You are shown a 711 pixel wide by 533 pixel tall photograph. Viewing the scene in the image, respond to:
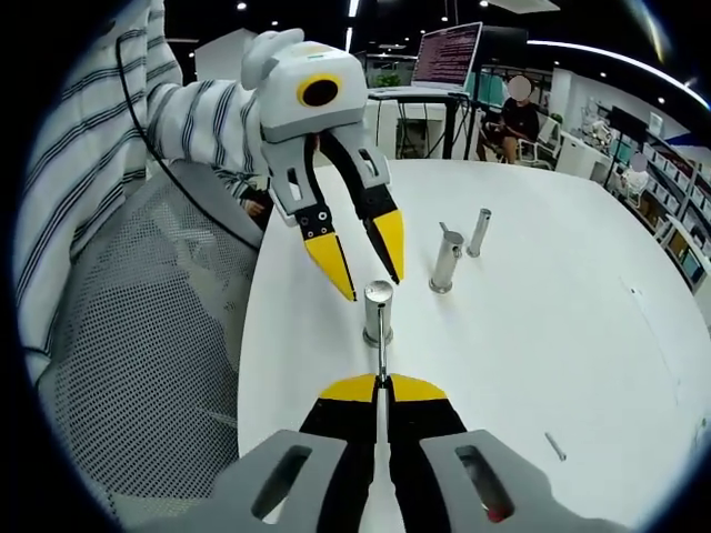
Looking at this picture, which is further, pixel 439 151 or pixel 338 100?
pixel 439 151

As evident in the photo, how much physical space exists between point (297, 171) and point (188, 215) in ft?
0.570

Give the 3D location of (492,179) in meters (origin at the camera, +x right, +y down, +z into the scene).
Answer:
(0.275, -0.210, 0.452)

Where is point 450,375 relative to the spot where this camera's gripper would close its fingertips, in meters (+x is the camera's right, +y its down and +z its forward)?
(0.062, 0.024, 0.049)

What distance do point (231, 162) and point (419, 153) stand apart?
2294mm

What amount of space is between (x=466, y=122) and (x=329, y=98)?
201.1 centimetres

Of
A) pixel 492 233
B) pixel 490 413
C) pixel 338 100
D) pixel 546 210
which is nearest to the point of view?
pixel 338 100

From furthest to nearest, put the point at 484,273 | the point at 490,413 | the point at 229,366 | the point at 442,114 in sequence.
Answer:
the point at 442,114, the point at 484,273, the point at 229,366, the point at 490,413

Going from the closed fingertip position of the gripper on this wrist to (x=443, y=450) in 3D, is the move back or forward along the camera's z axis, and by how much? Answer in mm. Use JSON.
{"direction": "back", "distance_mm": 77}

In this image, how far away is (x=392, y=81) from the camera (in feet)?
7.298

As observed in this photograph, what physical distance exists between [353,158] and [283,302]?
0.157 meters

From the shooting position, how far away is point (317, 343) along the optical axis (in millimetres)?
200

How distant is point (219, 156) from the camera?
0.649ft

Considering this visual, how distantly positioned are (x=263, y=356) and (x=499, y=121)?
239.2cm

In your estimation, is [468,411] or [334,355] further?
[334,355]

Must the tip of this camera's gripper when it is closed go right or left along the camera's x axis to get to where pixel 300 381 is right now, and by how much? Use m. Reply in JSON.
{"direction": "left", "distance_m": 0.062}

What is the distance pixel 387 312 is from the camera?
16.4 cm

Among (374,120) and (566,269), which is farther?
(374,120)

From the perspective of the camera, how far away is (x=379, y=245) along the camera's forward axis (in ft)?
0.524

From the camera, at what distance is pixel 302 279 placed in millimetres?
254

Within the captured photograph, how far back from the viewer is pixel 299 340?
0.202 metres

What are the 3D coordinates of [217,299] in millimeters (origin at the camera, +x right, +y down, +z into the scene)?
(-177, 31, 229)

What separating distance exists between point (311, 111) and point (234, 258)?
0.710 feet

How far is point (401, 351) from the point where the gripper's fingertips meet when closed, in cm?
7.2

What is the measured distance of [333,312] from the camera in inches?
8.79

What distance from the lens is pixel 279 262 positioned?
0.274m

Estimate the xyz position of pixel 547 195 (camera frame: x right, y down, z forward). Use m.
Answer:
(0.413, -0.179, 0.418)
